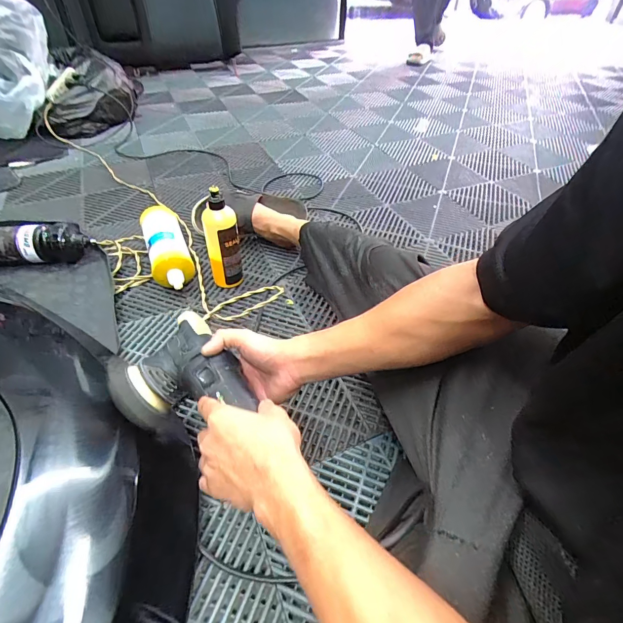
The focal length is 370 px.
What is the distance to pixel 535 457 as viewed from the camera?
29.8 centimetres

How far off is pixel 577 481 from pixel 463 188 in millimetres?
1005

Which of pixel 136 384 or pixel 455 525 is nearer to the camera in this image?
pixel 455 525

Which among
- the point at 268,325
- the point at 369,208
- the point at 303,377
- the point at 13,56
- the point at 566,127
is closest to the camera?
the point at 303,377

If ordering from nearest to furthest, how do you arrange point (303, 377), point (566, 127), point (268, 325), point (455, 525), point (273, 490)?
point (273, 490)
point (455, 525)
point (303, 377)
point (268, 325)
point (566, 127)

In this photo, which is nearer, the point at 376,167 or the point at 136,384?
the point at 136,384

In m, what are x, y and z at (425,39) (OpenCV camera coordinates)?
(0.647, -1.549, 2.089)

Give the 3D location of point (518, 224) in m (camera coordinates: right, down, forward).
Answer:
(0.189, -0.079, 0.336)

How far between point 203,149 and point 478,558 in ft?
4.27

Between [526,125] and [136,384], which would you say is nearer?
[136,384]

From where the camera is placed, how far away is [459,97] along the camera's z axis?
1.73m

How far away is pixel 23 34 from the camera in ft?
4.03

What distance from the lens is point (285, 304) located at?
0.76 meters

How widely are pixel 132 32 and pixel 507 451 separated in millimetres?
2067

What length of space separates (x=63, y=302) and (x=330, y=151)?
945 millimetres

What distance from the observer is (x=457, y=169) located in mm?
1177

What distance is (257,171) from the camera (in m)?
1.14

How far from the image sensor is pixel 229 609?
411 millimetres

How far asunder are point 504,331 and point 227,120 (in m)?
1.44

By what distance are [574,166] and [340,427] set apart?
1.25 m

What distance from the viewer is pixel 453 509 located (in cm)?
33.5

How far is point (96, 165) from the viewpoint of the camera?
1.17m

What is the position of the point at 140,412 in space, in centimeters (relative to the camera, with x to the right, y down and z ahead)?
(-23.0, 13.6, 49.3)
